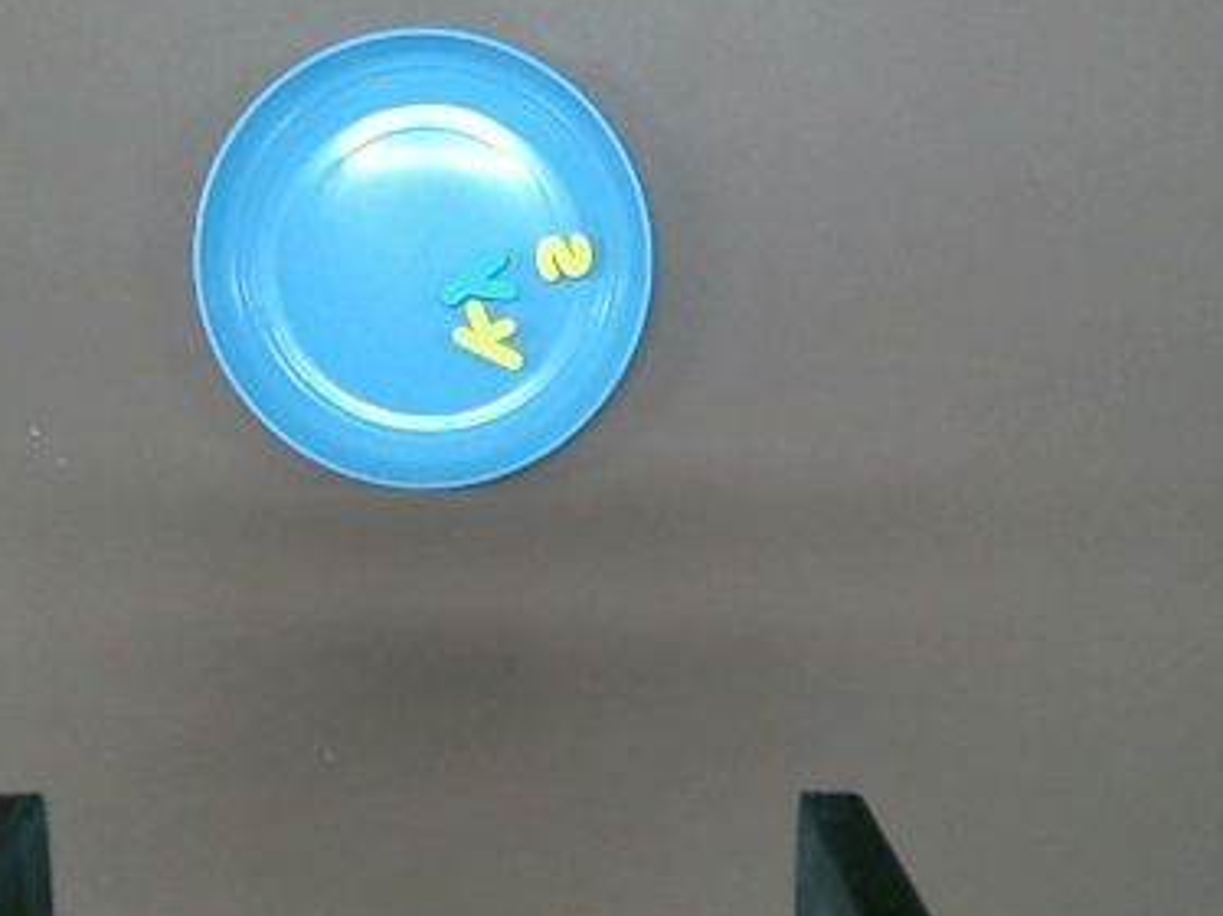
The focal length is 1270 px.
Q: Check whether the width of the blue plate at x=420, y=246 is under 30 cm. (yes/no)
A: yes
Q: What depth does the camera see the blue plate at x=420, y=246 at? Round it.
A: Close to 56 cm.
